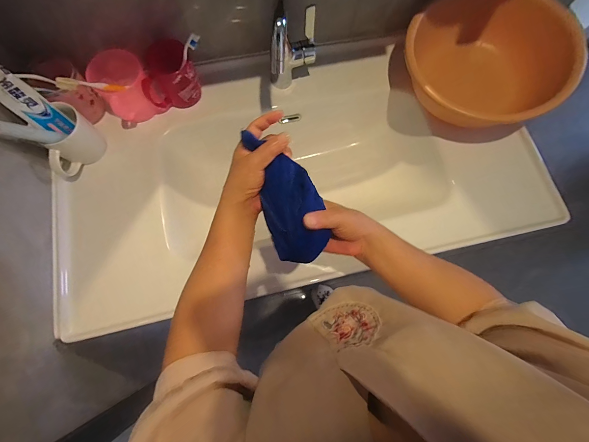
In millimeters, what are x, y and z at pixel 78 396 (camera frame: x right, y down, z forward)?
(-383, 311, 492)

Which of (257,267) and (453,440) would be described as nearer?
(453,440)

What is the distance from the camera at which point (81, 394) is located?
0.50 metres

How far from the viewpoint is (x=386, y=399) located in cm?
21.9

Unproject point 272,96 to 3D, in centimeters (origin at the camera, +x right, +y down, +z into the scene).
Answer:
(-5.0, -28.4, 63.3)

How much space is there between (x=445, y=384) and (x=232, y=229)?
0.27 meters

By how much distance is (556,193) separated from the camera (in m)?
0.57

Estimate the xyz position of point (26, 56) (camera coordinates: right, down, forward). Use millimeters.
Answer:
(-447, -275, 463)

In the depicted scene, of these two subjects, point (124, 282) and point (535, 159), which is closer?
point (124, 282)

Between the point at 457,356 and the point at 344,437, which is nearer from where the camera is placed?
the point at 344,437

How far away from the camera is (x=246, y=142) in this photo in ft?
1.17

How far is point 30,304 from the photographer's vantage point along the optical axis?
1.430 ft

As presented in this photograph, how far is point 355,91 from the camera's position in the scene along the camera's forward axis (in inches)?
25.96

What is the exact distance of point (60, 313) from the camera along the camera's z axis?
478 mm

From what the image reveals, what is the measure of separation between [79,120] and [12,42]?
13.2 cm

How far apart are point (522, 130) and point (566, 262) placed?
50.69 inches

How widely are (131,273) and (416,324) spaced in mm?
495

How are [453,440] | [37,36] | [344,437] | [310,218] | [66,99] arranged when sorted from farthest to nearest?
[66,99] > [37,36] > [310,218] > [344,437] > [453,440]

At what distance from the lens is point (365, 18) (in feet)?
2.06

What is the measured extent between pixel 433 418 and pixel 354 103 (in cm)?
63.7

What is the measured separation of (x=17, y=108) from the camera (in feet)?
1.52

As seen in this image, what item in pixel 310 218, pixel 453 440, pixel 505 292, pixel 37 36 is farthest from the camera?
pixel 505 292

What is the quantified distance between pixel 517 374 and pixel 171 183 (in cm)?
61.3
